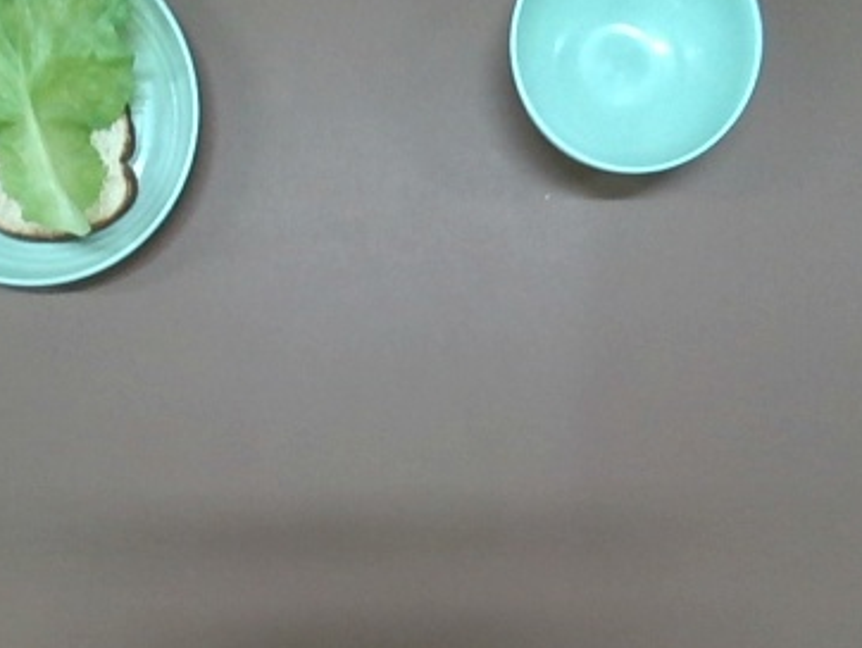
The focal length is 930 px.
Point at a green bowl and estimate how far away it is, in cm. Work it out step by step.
Location: (634, 41)
Edge pixels: (508, 42), (763, 42)
Span in the image = 763 - 508 = 255 px
Physical span ≈ 13.7 cm
Distance from the camera = focal length × physical span / span in the image = 930 × 13.7 / 255 = 50.0 cm
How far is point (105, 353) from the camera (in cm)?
55.7
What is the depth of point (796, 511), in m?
0.568
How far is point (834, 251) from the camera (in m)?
0.548
